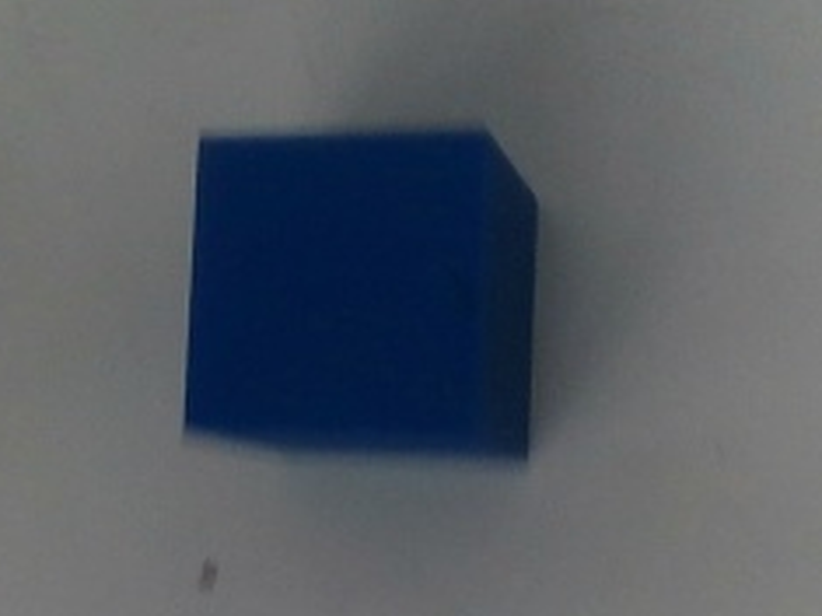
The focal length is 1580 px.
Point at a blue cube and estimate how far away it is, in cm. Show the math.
Location: (362, 225)
Edge pixels: (356, 451), (367, 133)
Span in the image = √((367 - 356)² + (451 - 133)²) = 318 px
Real span ≈ 5.1 cm
Depth = focal length × real span / span in the image = 1580 × 5.1 / 318 = 25.3 cm
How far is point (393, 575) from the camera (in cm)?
30.1
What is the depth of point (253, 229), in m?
0.261
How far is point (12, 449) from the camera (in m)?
0.323
